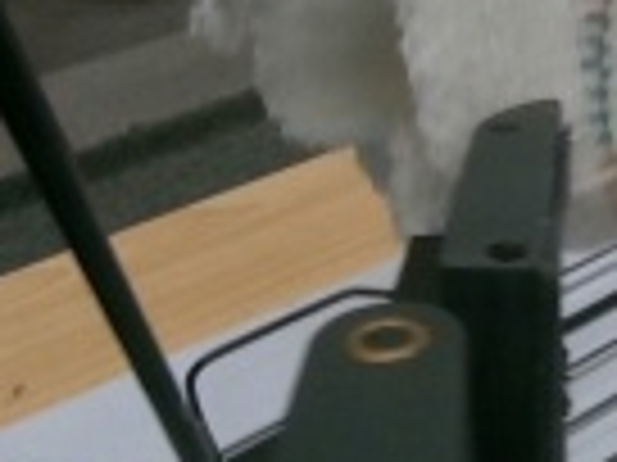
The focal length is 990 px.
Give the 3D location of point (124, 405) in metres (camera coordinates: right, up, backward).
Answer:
(-0.062, -0.062, -0.391)

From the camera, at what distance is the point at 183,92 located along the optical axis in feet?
5.026

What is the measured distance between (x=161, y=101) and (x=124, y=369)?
3.718 feet

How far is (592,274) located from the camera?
1.288 feet

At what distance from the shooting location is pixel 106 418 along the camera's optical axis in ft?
1.274

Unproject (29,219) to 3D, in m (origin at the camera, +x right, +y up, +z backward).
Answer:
(-0.342, 0.020, -1.391)

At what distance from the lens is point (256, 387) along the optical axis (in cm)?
38.6

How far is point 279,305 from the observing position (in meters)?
0.414

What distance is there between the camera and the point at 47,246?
1.351m

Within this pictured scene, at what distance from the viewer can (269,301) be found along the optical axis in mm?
435

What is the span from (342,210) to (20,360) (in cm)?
14.2

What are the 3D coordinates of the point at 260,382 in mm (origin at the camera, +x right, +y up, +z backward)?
(-15, -55, -387)

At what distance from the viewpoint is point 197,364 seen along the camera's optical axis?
396mm

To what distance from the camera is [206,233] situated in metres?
0.473

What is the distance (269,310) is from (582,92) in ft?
1.057
